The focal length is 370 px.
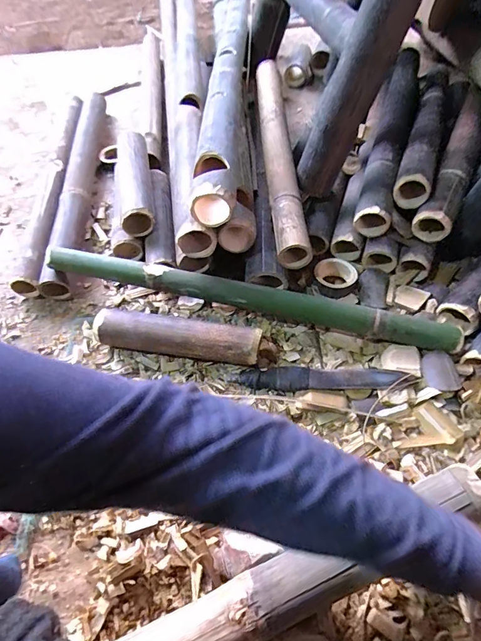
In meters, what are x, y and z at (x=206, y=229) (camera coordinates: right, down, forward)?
(-0.050, -0.137, 0.557)

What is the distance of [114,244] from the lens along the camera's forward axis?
2.222 feet

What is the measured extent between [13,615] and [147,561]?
0.147 m

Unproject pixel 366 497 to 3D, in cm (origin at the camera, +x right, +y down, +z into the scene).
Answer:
(8.1, 11.4, 23.9)

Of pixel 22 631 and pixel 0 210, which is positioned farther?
pixel 0 210

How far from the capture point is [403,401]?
533 millimetres

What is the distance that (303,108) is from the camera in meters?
0.980

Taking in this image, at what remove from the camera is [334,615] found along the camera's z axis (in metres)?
0.421

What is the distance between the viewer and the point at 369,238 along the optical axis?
0.658m

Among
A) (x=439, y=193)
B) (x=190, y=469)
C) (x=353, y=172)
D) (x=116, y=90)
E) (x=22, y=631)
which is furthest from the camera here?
(x=116, y=90)

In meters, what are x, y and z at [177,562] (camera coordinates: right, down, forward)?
(-0.074, 0.285, 0.438)

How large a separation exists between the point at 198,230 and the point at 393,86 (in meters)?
0.658

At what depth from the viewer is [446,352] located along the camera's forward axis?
55.2 cm

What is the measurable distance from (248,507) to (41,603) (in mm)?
381

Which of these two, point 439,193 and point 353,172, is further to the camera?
point 353,172

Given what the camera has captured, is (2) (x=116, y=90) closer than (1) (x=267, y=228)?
No

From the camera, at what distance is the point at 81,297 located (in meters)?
0.681

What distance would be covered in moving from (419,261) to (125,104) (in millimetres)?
886

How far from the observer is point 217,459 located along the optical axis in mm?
227

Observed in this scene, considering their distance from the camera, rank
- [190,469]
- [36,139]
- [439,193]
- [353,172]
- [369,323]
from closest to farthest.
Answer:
[190,469] → [369,323] → [439,193] → [353,172] → [36,139]

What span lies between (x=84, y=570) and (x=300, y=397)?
354mm

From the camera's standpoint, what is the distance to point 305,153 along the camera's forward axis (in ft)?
2.170

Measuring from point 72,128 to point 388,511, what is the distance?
0.999 meters
